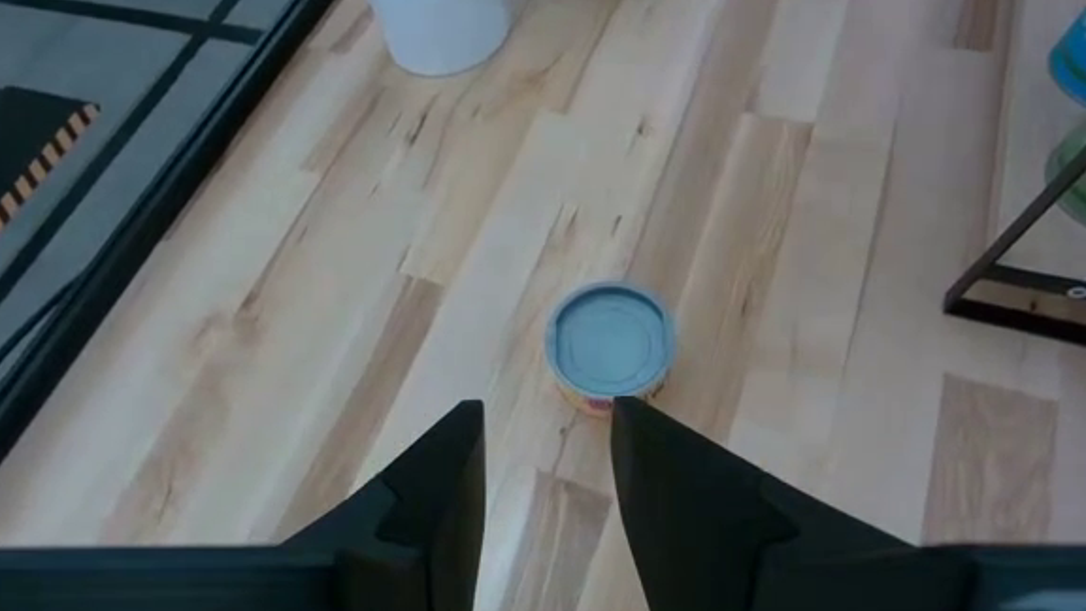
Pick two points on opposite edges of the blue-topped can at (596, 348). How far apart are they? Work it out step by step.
True span ~ 6.8 cm
Edges: (547, 368), (671, 318)
Span in the image = sqrt((671 - 547)**2 + (368 - 318)**2) = 134 px
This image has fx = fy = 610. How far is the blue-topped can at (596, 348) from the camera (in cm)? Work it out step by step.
Distance from the camera = focal length * true span / span in the image = 610 * 6.8 / 134 = 31.0 cm
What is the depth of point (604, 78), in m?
0.432
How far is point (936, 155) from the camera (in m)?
0.354
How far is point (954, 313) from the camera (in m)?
0.310
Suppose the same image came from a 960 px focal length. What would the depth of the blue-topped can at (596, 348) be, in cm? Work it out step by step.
Distance from the camera = focal length * true span / span in the image = 960 * 6.8 / 134 = 48.7 cm
